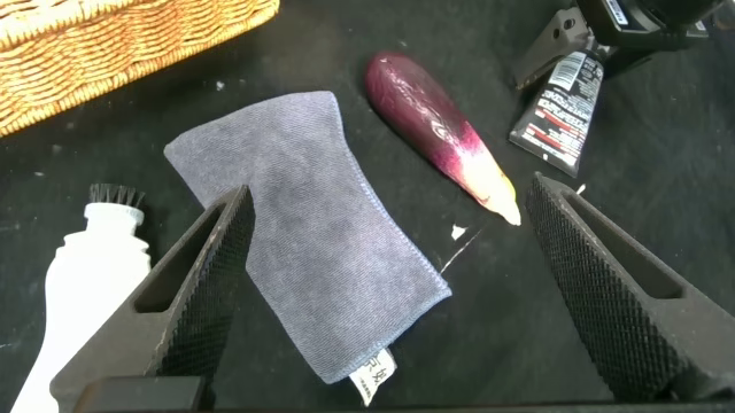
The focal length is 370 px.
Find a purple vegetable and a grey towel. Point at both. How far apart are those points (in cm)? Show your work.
Purple vegetable: pixel (411, 102), depth ≈ 26.7 cm
Grey towel: pixel (348, 281), depth ≈ 22.3 cm
Gap in the image plane ≈ 12.8 cm
Depth gap = 26.7 - 22.3 = 4.4 cm
Distance = √(gap in the image plane² + depth gap²) = √(12.8² + 4.4²) = 13.5 cm
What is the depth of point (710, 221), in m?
0.382
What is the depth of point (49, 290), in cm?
17.3
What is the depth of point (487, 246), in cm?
28.9
